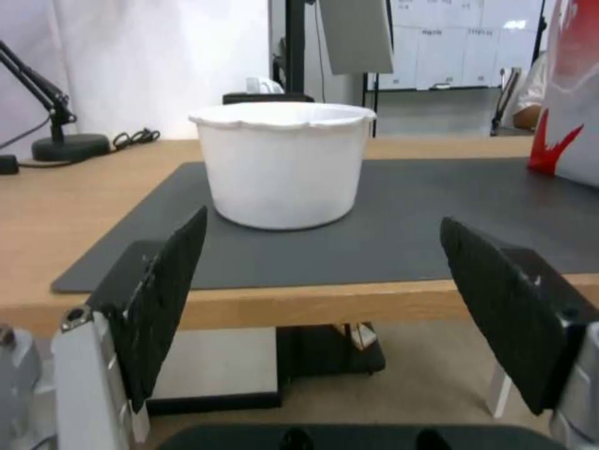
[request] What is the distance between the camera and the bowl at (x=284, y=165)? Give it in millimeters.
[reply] Roughly 313 mm
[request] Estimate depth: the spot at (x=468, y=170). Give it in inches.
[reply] Roughly 22.6 in
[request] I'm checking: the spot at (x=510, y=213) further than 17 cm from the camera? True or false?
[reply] True
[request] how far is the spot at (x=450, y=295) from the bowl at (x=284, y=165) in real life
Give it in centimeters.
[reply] Roughly 18.2 cm
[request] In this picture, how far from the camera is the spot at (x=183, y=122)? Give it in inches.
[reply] Roughly 33.5 in
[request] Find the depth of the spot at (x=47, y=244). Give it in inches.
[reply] Roughly 13.1 in
